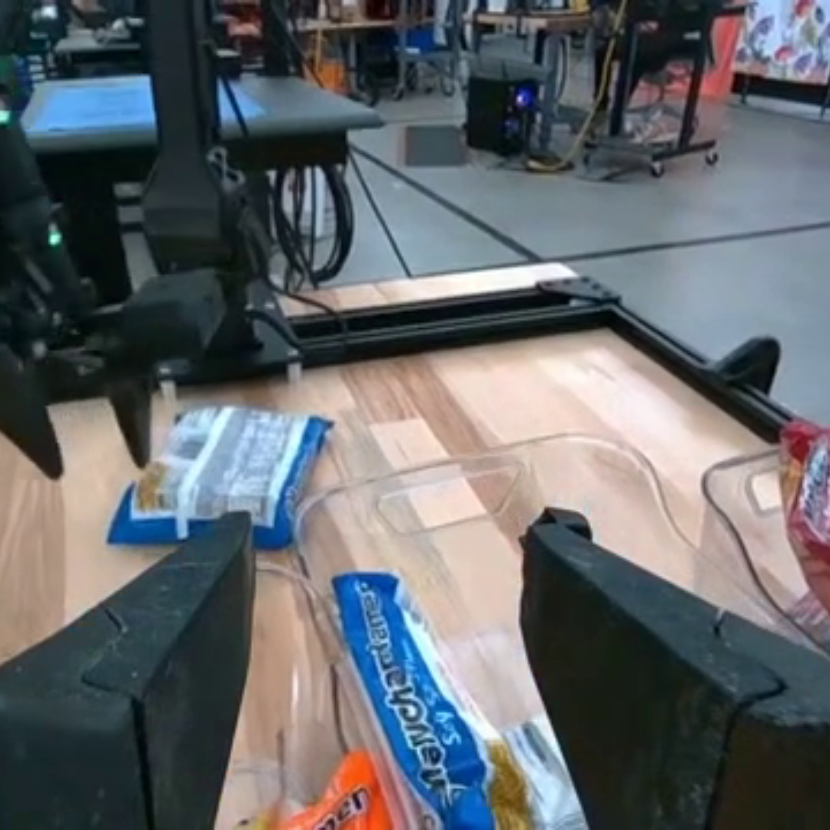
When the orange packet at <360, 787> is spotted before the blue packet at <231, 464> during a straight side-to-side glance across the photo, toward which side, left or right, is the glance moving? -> Left.
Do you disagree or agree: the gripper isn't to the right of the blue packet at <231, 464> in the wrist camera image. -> Disagree.
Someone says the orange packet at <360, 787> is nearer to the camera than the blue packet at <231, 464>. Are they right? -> Yes.
